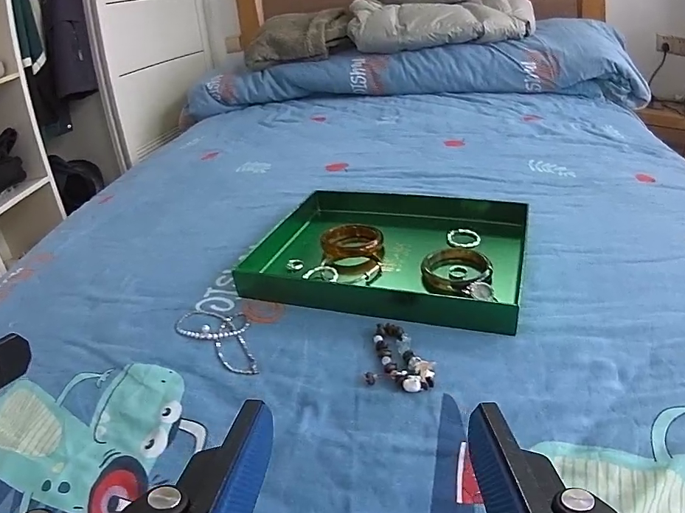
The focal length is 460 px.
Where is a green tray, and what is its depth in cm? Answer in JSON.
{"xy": [383, 298], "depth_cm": 42.1}
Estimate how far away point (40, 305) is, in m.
0.54
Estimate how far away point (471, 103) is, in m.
1.17
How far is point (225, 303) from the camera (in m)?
0.48
